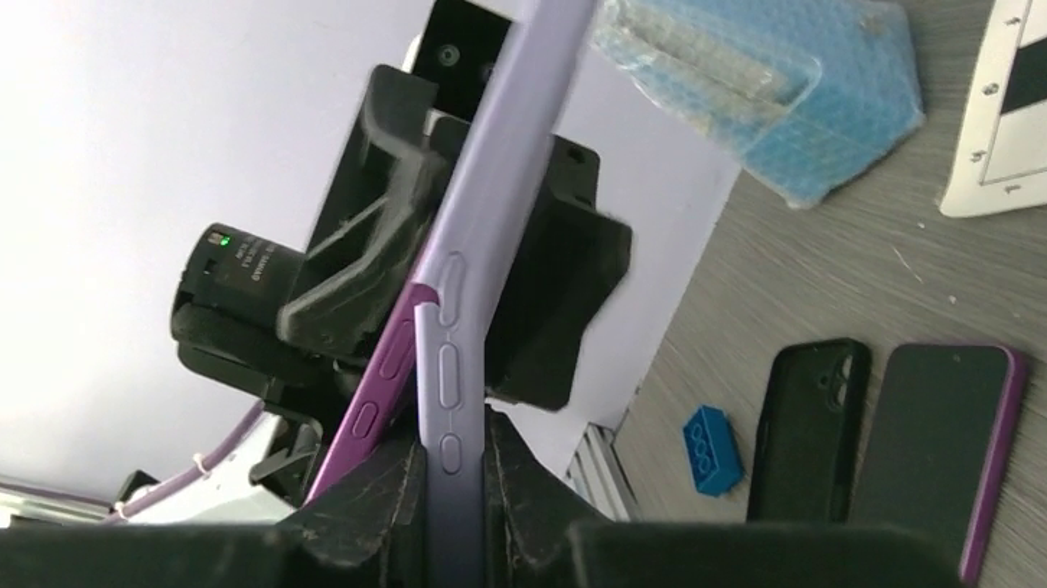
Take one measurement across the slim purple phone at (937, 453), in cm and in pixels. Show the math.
Physical span ≈ 6.5 cm
Edge pixels: (870, 437), (1004, 470)
Span in pixels = √((1004 - 870)² + (470 - 437)²) = 138 px
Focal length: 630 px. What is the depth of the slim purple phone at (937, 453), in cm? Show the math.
Distance from the camera = focal length · physical span / span in pixels = 630 · 6.5 / 138 = 29.7 cm
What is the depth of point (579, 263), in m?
0.15
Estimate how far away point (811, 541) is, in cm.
3.4
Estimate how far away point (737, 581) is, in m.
0.03
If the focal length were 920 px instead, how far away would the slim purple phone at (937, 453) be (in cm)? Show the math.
Distance from the camera = focal length · physical span / span in pixels = 920 · 6.5 / 138 = 43.3 cm
